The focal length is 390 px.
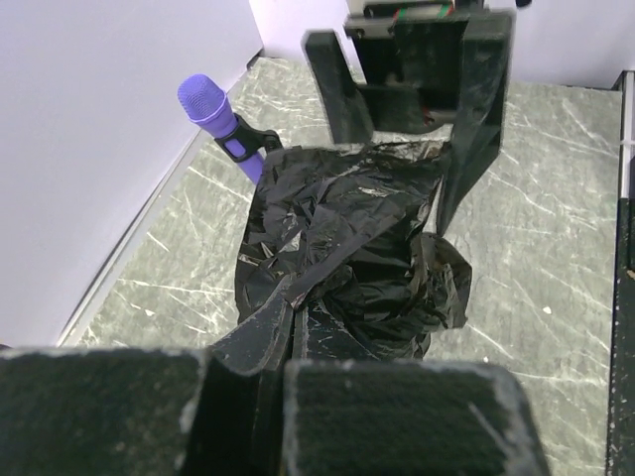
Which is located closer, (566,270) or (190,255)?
(566,270)

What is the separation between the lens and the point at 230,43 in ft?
2.621

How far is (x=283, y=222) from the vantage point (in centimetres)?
14.8

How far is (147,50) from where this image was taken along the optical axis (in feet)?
2.062

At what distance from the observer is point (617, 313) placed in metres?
0.482

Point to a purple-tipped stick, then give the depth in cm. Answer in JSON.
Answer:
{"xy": [210, 107], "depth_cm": 41.6}

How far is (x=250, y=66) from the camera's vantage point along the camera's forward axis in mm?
871

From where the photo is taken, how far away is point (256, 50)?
0.878 meters

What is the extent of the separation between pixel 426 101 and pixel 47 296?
628mm

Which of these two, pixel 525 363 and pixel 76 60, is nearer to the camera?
pixel 525 363

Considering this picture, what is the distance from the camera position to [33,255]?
555mm

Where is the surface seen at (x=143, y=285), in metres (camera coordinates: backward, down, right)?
(-0.629, 0.073, -0.281)

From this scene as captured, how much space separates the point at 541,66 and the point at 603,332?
0.497 meters

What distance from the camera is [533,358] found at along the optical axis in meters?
0.475

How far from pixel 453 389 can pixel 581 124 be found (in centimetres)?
76.3

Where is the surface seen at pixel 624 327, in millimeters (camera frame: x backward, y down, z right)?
(-472, 107, 379)

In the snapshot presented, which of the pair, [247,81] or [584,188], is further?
[247,81]

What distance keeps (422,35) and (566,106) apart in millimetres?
598
